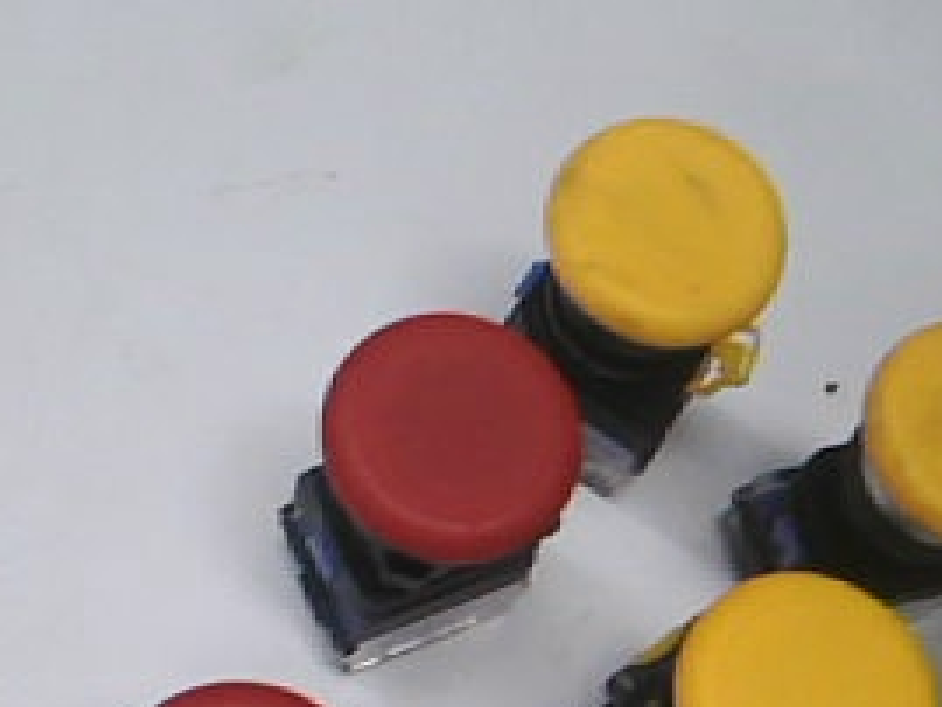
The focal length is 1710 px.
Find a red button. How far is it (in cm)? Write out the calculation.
Location: (449, 418)
Endpoints: (323, 439), (579, 439)
Span in the image = 579 - 323 = 256 px
True span: about 3.7 cm
Depth = focal length * true span / span in the image = 1710 * 3.7 / 256 = 24.7 cm
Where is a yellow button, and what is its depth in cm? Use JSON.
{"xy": [807, 698], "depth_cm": 24.1}
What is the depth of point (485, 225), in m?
0.34
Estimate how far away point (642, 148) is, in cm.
26.6
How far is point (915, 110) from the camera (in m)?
0.36
